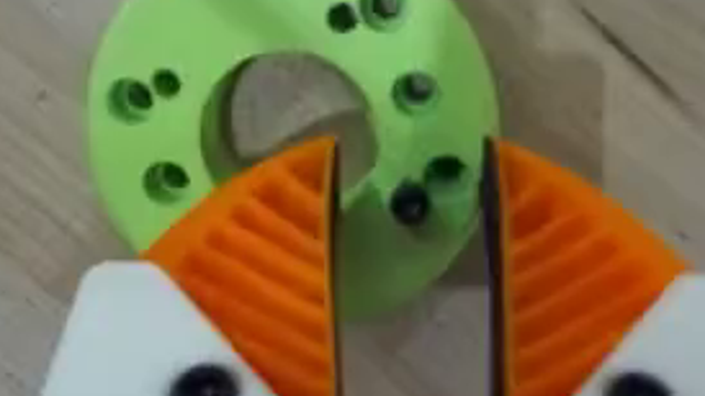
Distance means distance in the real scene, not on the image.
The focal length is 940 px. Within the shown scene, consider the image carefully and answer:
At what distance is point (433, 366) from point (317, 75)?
77mm

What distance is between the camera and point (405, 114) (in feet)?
0.663

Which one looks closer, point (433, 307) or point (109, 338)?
point (109, 338)

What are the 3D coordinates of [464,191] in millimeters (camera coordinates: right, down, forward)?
(25, -1, 205)

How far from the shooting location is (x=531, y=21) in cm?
21.4

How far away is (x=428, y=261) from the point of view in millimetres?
208

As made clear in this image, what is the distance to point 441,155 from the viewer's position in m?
0.206

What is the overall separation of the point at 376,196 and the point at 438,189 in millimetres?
14

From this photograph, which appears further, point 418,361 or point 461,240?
point 418,361

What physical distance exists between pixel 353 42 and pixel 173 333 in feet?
0.267

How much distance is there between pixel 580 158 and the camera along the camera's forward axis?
0.220 metres

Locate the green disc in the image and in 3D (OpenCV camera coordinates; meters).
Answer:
[292, 122], at (-0.014, -0.018, 0.223)

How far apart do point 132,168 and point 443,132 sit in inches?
2.70

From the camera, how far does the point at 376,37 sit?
0.199m

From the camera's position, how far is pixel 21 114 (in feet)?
0.762

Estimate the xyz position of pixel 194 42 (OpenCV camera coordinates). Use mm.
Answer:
(-34, -33, 203)

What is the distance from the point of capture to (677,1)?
210 mm

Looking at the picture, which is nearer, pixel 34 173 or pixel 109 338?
pixel 109 338
